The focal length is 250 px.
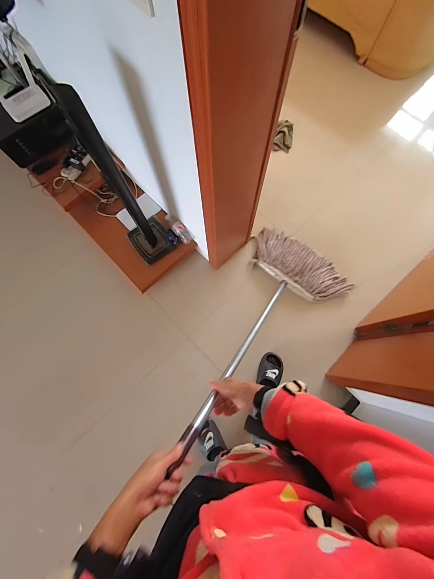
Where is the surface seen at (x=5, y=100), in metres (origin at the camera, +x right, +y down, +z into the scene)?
(-1.075, -0.962, 1.292)

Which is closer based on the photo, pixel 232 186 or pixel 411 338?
pixel 232 186

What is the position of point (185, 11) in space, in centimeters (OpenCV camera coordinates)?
(-4.9, -43.0, 39.4)

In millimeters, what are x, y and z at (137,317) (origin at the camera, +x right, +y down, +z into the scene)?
(-481, 168, 1546)

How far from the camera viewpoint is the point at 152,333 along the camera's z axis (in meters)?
1.537

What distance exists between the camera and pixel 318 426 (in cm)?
35.1

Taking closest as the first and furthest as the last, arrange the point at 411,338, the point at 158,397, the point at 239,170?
1. the point at 239,170
2. the point at 411,338
3. the point at 158,397

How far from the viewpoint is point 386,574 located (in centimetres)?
17.1

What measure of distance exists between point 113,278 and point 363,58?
2.572 metres

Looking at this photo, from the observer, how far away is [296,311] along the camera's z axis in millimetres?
1622

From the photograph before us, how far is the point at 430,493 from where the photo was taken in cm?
21.3

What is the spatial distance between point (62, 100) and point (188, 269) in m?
1.066

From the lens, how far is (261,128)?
2.420 feet

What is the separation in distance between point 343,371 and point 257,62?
1.427 m

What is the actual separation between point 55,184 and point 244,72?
1312mm

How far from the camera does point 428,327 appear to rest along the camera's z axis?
3.636ft

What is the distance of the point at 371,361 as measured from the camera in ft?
4.362

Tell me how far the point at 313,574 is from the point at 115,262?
4.950ft

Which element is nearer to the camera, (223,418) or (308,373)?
(223,418)

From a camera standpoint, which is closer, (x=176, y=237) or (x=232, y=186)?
(x=232, y=186)

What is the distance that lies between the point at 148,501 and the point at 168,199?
1.149 meters

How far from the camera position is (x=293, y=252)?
60.14 inches

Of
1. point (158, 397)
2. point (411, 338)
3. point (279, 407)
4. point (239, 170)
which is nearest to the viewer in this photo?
point (279, 407)
